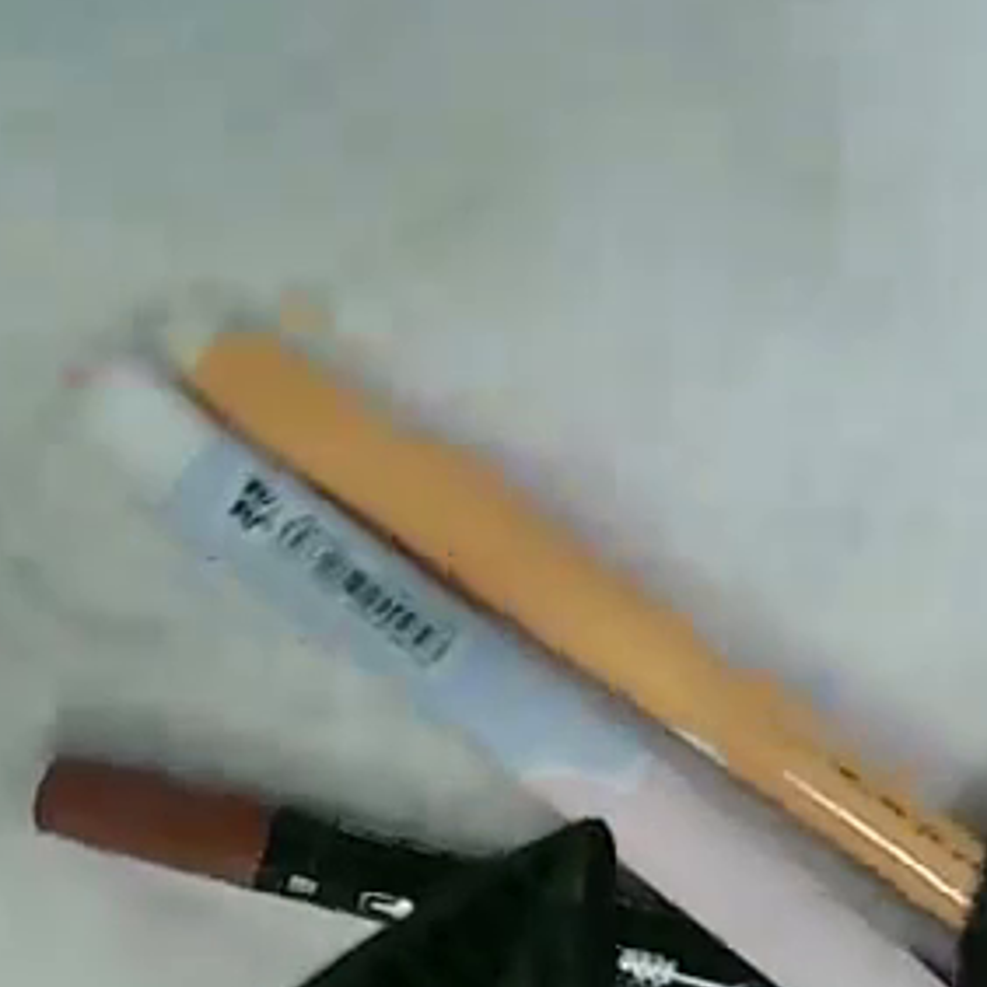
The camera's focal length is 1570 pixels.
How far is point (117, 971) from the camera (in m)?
0.19
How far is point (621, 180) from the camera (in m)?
0.18
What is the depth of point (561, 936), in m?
0.12
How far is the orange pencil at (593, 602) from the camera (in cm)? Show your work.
Real size ≈ 1.2 cm
Edges: (558, 654), (616, 571)
Size in the image = √((616 - 558)² + (654 - 571)²) = 101 px
Depth = focal length × real size / size in the image = 1570 × 1.2 / 101 = 18.7 cm
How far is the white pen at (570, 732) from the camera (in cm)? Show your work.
Real size ≈ 1.4 cm
Edges: (531, 784), (601, 693)
Size in the image = √((601 - 531)² + (784 - 693)²) = 115 px
Depth = focal length × real size / size in the image = 1570 × 1.4 / 115 = 19.1 cm
